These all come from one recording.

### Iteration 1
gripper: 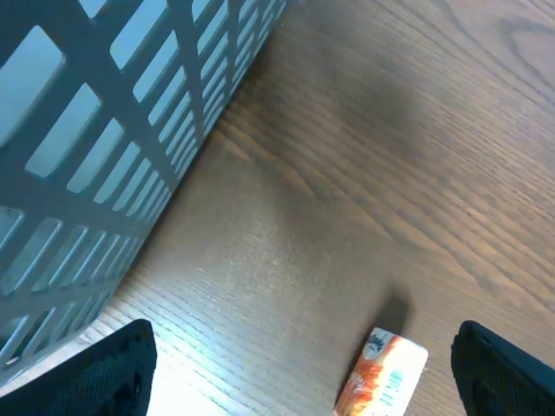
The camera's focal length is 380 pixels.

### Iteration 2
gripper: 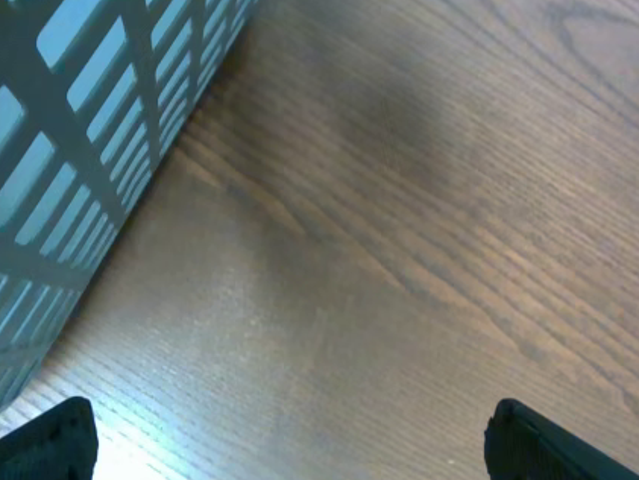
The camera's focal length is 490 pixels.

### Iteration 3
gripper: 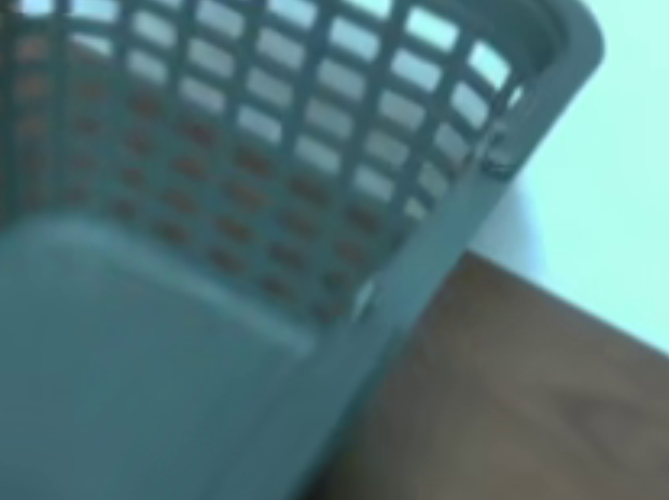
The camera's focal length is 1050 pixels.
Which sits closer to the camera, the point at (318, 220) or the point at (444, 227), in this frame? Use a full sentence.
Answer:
Comparing the point at (318, 220) and the point at (444, 227), the smaller distance from the camera belongs to the point at (444, 227).
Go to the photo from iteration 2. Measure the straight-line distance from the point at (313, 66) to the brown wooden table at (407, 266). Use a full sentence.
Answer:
As the crow flies, the point at (313, 66) to the brown wooden table at (407, 266) is 15.3 centimeters.
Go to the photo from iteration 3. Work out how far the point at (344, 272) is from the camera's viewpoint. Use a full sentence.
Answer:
The estimated depth of the point at (344, 272) from the camera is 58.5 centimeters.
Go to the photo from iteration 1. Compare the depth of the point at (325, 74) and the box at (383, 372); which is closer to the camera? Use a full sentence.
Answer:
Comparing the point at (325, 74) with the box at (383, 372), the nearer to the camera is the box at (383, 372).
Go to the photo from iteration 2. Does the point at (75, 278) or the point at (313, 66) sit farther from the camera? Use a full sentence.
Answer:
In terms of distance to the camera, between the point at (75, 278) and the point at (313, 66) the larger belongs to the point at (313, 66).
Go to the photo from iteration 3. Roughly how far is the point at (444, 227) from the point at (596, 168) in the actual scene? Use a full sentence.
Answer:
The direct distance between the point at (444, 227) and the point at (596, 168) works out to 40.1 centimeters.
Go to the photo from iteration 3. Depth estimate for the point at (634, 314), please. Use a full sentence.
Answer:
From the lens, the point at (634, 314) is about 73.7 centimeters away.
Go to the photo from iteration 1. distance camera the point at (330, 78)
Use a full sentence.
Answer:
The point at (330, 78) appears at a camera distance of 34.1 centimeters.
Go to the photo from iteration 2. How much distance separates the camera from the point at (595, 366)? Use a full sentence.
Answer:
The range from the camera to the point at (595, 366) is 34.2 centimeters.
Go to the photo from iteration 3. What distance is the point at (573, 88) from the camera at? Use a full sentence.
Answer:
The camera depth at the point at (573, 88) is 41.7 centimeters.
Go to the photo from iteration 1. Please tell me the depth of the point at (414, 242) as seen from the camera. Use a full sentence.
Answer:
The camera's distance to the point at (414, 242) comes out to 31.9 centimeters.
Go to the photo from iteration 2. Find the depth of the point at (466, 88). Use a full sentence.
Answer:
Looking through the camera, the point at (466, 88) is about 36.6 centimeters away.
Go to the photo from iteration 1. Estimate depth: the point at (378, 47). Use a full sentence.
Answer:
The distance between the lens and the point at (378, 47) is 34.9 centimeters.
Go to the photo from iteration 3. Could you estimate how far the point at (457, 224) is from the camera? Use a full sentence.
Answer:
Measured from the camera, the point at (457, 224) is 32.9 centimeters away.
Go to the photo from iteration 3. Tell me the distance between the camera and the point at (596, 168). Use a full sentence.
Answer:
The camera is separated from the point at (596, 168) by 69.7 centimeters.
